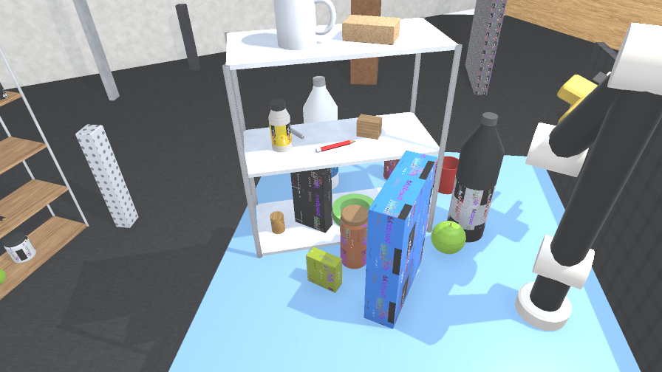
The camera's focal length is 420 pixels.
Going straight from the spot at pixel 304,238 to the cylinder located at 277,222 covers eight centimetres.
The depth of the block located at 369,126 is ninety-two centimetres.
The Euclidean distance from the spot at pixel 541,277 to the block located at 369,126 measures forty-five centimetres.
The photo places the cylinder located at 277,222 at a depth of ninety-nine centimetres.
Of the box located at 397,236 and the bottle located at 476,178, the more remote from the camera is the bottle.
